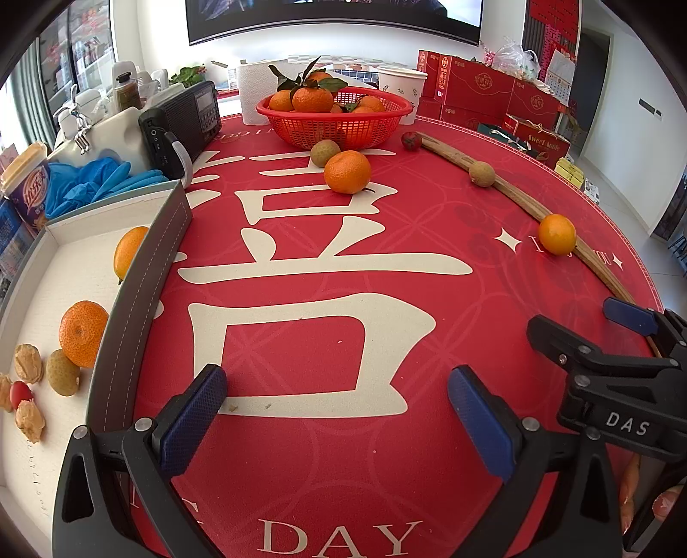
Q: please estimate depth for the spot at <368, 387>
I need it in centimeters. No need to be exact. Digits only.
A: 11
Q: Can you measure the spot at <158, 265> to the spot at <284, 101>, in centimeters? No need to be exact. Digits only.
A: 22
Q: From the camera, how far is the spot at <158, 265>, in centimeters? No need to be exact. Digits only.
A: 13
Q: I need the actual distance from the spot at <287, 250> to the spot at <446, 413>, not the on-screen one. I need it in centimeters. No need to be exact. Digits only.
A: 13
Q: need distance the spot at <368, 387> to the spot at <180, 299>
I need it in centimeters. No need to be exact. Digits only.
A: 12
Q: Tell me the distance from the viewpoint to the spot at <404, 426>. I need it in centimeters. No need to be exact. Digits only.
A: 10
